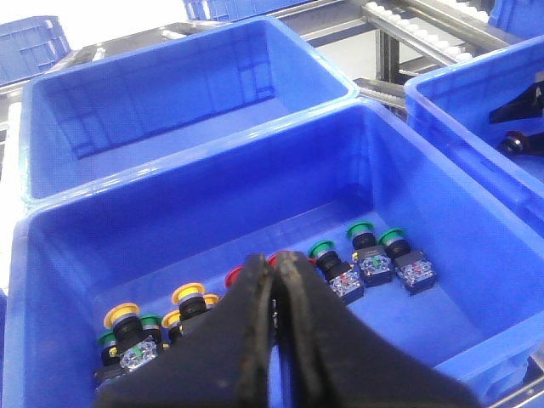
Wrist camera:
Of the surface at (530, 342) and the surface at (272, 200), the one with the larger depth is the surface at (272, 200).
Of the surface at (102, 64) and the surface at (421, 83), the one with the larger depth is the surface at (102, 64).
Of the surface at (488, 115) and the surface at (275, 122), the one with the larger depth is the surface at (488, 115).
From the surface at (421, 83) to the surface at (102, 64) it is 49.7 cm.
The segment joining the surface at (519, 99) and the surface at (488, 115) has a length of 5.0 cm.
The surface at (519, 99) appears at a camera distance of 57.7 cm.
